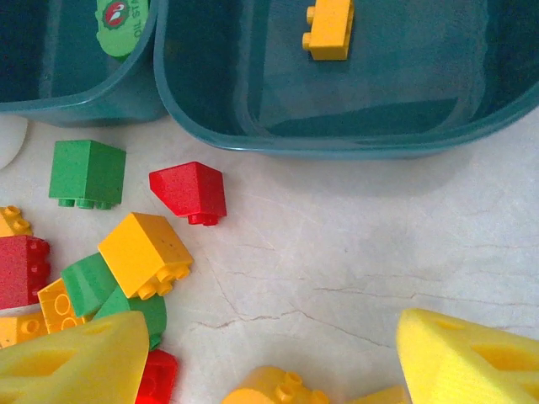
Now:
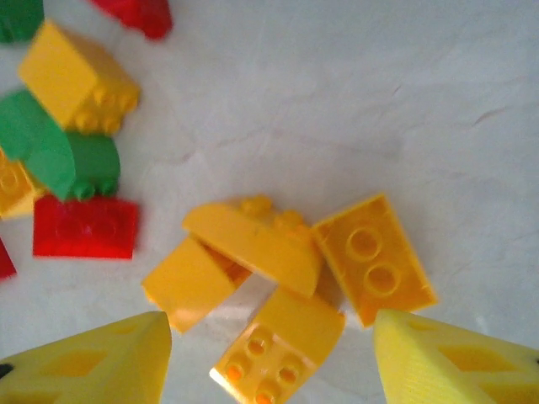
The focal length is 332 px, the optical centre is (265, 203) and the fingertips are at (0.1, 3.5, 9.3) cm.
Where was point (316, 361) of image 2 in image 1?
out of view
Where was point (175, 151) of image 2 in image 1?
[217, 318]
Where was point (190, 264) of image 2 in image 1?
out of view
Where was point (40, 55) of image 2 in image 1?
[119, 238]
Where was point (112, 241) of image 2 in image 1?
[152, 394]
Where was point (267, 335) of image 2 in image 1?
out of view
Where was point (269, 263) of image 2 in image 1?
out of view
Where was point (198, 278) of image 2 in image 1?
out of view
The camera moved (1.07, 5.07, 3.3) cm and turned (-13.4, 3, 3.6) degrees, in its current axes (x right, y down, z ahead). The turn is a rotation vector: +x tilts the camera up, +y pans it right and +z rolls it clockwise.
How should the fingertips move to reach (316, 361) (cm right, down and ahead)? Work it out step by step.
Same point in image 1: out of view, so can't triangulate
Depth by eye ≈ 12.9 cm
Right of the camera = (x - centre x) × depth / focal length = (316 - 265) × 12.9 / 332 = 2.0 cm
Down from the camera = (y - centre y) × depth / focal length = (361 - 203) × 12.9 / 332 = 6.1 cm
Offset = (right, down, depth) - fingertips = (2.0, 6.1, 12.9) - (0.1, 3.5, 9.3) = (1.9, 2.6, 3.6) cm
Between the fingers? no
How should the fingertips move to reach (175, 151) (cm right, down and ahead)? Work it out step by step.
Same point in image 1: (217, 318)
Lens distortion: small
Without the rotation = (217, 318) rotated by (13.4, -3, -3.6) degrees = (207, 240)
Disparity in y = 240 - 151 = 89 px
Pixels from centre = 240 - 203 = 37 px
Depth = (focal length × move down - pixels from centre × move ahead) / disparity = (332 × 5.07 - 37 × 3.3) / 89 = (1683.24 - 122.1) / 89 = 1561.14 / 89 = 17.5 cm
Right of the camera = (x - centre x) × depth / focal length = (175 - 265) × 17.5 / 332 = -4.7 cm
Down from the camera = (y - centre y) × depth / focal length = (151 - 203) × 17.5 / 332 = -2.7 cm
Offset = (right, down, depth) - fingertips = (-4.7, -2.7, 17.5) - (0.1, 3.5, 9.3) = (-4.8, -6.2, 8.2) cm
Between the fingers? no
